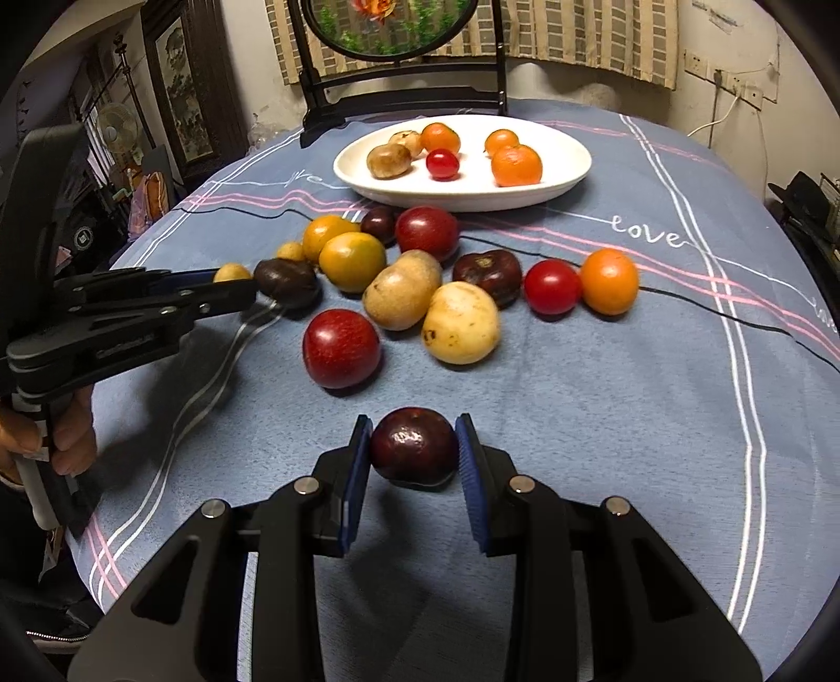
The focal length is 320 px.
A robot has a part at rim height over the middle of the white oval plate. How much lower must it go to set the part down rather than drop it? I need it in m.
0.03 m.
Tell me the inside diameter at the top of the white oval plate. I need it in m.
0.24 m.
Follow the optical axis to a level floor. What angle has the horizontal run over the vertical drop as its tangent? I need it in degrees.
39°.
